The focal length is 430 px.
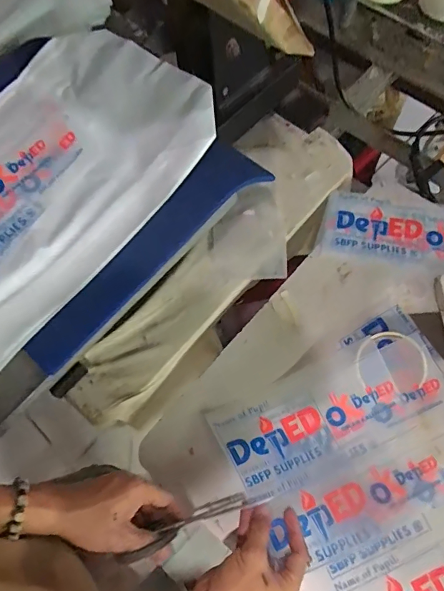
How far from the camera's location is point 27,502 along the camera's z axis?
0.364 meters

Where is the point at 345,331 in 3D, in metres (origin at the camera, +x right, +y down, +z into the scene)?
(0.165, 0.051, 0.566)

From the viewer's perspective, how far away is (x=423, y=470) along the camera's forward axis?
48.2 centimetres

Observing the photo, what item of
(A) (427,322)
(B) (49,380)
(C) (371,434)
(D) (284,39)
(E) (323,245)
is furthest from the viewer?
(E) (323,245)

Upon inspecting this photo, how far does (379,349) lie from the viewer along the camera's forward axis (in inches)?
21.23

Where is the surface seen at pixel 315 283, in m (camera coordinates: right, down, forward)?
(0.132, -0.013, 0.604)

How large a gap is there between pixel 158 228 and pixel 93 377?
221 millimetres

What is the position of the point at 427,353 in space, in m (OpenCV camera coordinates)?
(0.263, 0.077, 0.533)

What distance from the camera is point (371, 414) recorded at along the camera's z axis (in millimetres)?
514

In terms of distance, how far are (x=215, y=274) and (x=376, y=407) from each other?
0.928 ft

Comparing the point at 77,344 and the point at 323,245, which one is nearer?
the point at 77,344

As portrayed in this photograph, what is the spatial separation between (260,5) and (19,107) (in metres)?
0.356

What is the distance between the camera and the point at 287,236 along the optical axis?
0.639 meters

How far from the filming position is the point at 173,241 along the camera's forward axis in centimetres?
49.6

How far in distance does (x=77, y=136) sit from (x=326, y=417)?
1.517ft

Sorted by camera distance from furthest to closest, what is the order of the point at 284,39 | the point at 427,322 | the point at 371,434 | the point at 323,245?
the point at 323,245, the point at 427,322, the point at 371,434, the point at 284,39

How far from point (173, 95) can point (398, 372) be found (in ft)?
1.430

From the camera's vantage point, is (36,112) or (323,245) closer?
(36,112)

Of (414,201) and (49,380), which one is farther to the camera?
(414,201)

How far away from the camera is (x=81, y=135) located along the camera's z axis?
0.561 metres

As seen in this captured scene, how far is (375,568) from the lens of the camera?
442mm

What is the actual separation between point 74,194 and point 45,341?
7.16 inches

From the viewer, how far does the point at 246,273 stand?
617 mm
